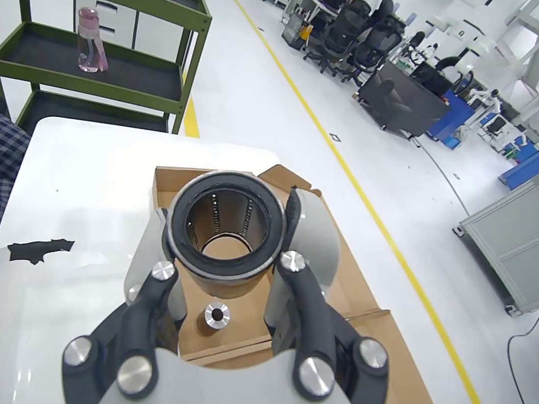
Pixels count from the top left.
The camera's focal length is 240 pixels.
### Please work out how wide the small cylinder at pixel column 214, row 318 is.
3.6 cm

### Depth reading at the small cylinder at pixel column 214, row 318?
34.8 cm

